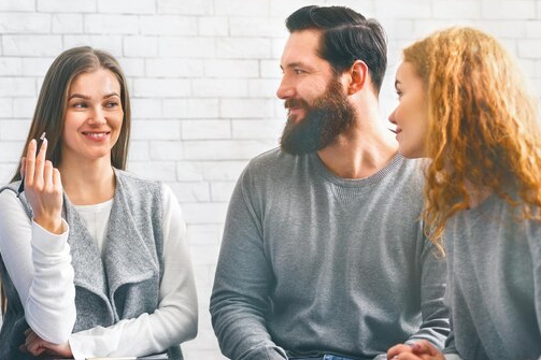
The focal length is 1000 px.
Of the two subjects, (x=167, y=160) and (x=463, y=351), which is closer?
(x=463, y=351)

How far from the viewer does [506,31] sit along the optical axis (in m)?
3.74

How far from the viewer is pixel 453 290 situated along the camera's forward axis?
81.3 inches

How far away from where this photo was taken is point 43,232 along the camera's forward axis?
7.74 feet

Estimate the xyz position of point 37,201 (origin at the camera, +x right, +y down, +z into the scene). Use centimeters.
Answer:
(-56, 5, 239)

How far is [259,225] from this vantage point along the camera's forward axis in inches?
103

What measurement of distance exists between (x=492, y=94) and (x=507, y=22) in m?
1.90

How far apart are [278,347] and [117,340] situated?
1.32ft

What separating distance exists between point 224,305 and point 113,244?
0.33 metres

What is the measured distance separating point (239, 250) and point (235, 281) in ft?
0.26

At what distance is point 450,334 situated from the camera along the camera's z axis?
2.17m

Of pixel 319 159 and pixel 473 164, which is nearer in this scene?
pixel 473 164

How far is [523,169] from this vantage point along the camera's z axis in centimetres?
185

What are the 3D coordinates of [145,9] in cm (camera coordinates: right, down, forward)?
(-44, -60, 353)

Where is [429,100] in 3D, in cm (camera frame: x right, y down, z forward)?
(33, -16, 205)

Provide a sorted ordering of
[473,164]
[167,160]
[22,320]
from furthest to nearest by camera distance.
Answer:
[167,160] > [22,320] > [473,164]

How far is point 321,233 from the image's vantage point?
8.34 feet

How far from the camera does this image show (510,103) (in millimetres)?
1939

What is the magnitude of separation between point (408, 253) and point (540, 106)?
0.64 metres

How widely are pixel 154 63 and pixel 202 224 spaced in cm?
60

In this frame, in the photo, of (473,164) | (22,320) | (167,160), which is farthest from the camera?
(167,160)

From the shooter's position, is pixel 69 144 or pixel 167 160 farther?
pixel 167 160

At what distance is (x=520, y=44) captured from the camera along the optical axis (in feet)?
12.3
